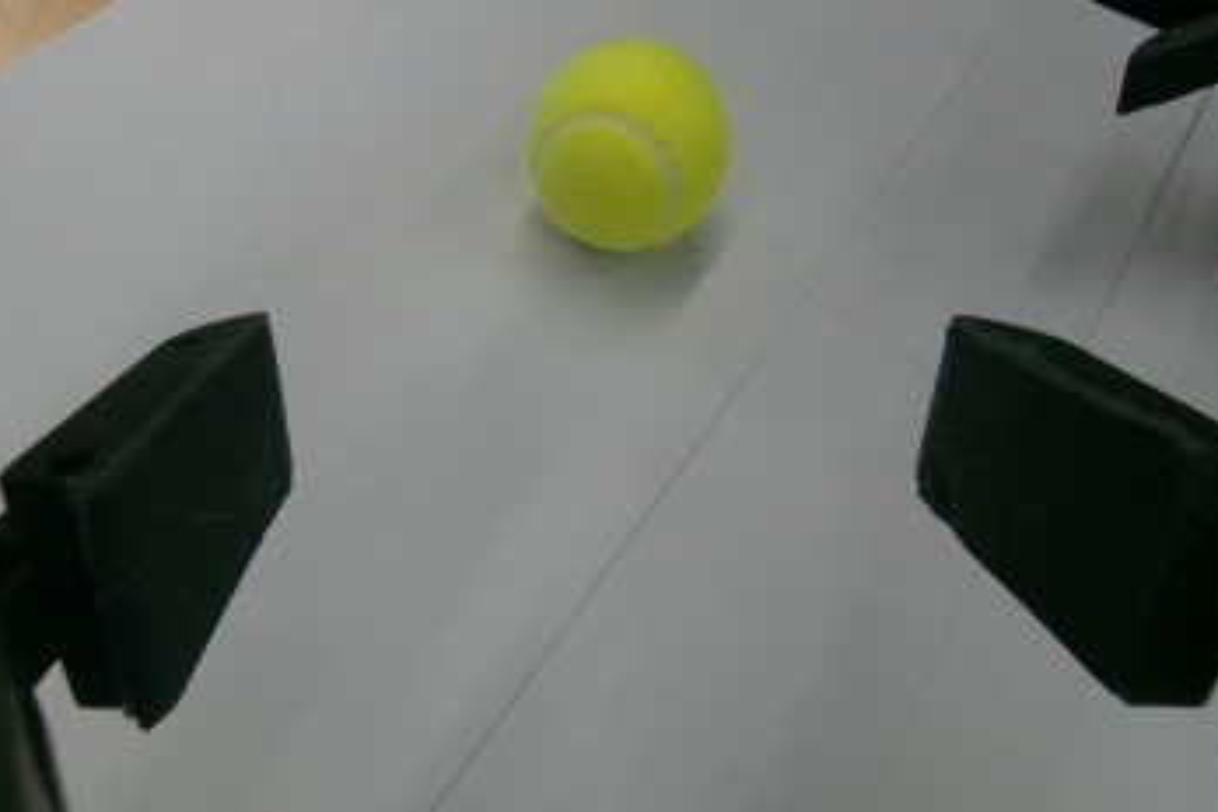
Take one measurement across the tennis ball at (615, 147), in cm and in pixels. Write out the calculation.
True size: about 6.1 cm
Opposite edges: (530, 147), (726, 147)
Size in the image = 726 - 530 = 196 px
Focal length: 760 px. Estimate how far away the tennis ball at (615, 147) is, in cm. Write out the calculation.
Depth = focal length * true size / size in the image = 760 * 6.1 / 196 = 23.7 cm
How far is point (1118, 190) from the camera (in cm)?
31.5
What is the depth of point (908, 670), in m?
0.219
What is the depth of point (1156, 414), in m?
0.069
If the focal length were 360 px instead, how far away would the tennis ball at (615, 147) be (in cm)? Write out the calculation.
Depth = focal length * true size / size in the image = 360 * 6.1 / 196 = 11.2 cm
